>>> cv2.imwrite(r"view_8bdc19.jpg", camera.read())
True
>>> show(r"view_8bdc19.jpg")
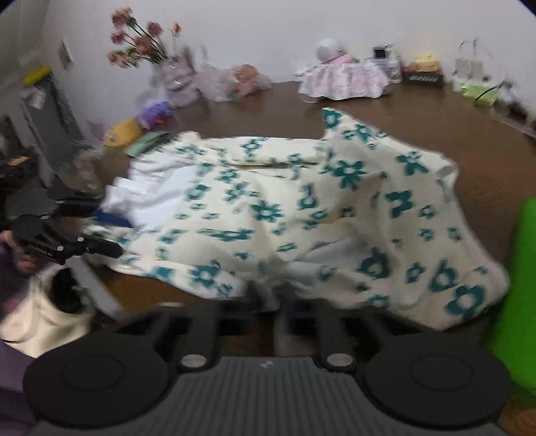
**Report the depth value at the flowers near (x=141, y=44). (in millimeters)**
764mm

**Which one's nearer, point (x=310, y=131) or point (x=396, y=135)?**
point (x=396, y=135)

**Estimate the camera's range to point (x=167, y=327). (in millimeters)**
73mm

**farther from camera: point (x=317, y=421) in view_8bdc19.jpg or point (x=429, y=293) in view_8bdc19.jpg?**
point (x=429, y=293) in view_8bdc19.jpg

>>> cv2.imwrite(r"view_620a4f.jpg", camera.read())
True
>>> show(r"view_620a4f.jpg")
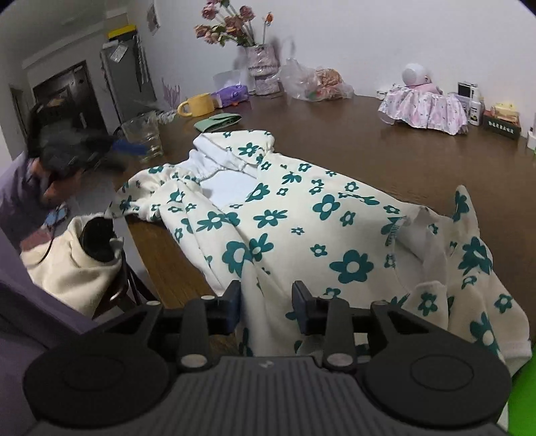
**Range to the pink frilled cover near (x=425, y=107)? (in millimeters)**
387mm

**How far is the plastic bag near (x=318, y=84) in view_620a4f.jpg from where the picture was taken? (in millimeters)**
685mm

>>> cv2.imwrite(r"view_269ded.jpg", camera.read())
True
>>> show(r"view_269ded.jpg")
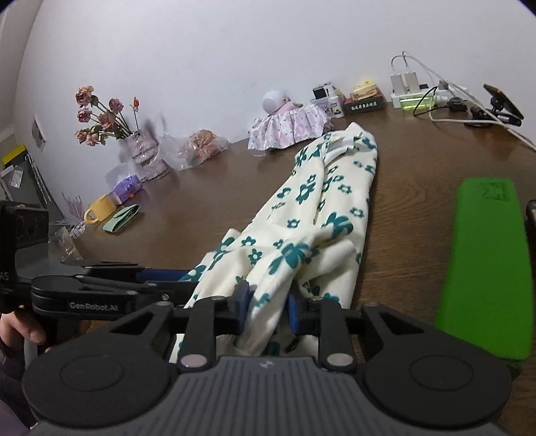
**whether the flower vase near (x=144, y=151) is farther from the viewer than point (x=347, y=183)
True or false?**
true

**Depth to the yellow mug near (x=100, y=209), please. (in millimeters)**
834mm

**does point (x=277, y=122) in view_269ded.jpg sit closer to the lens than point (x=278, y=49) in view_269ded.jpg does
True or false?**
true

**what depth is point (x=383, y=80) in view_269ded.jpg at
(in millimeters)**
581mm

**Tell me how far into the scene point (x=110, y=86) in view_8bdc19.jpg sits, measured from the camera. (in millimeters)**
1485mm

